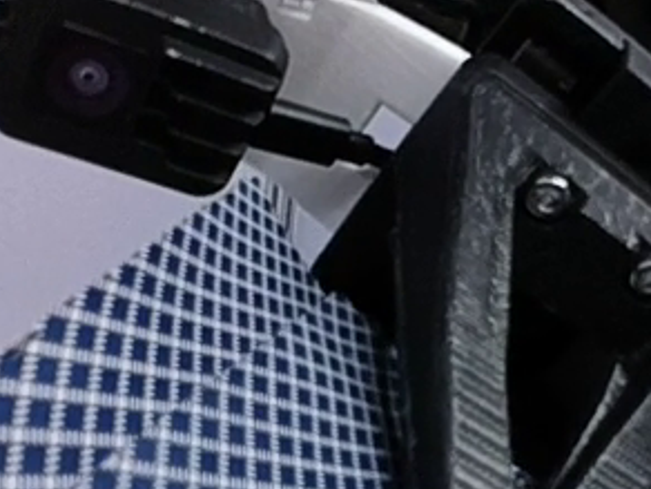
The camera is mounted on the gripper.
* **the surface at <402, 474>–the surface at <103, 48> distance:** 9 centimeters.
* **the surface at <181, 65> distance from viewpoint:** 13 centimeters.
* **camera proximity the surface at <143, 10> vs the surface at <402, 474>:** The surface at <402, 474>.
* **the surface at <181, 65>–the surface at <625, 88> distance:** 8 centimeters.
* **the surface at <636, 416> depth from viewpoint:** 10 centimeters.
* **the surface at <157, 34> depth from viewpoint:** 13 centimeters.
